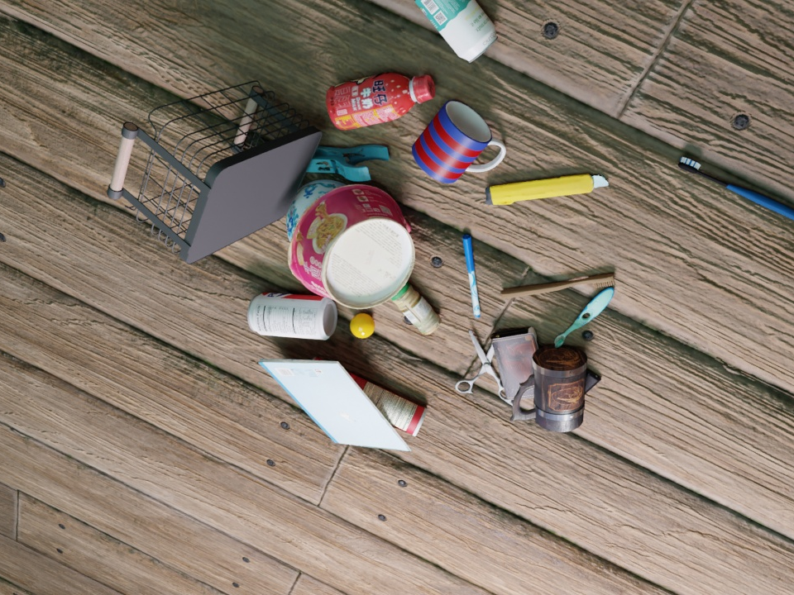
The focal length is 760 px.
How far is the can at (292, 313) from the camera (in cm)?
123.4
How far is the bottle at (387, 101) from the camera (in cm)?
97.9
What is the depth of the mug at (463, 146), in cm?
98.7
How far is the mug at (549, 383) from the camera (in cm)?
114.2
